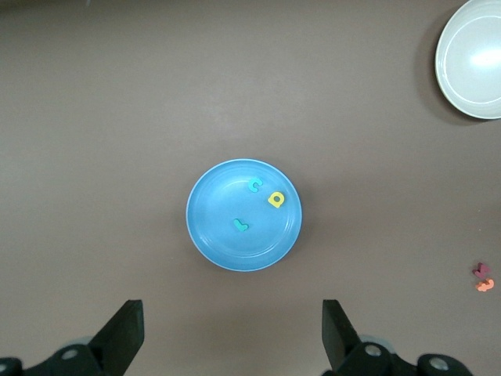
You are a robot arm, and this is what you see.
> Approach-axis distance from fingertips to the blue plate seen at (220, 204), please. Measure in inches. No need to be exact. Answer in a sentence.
The approach-axis offset between the TCP and the blue plate seen at (220, 204) is 15 in.
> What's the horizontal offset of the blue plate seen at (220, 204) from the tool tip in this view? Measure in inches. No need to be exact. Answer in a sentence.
The horizontal offset in the image from the tool tip to the blue plate seen at (220, 204) is 2 in to the left.
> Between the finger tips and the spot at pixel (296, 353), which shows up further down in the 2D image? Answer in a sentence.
In the 2D image, the spot at pixel (296, 353) appears further down.
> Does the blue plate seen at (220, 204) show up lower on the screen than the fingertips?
No.
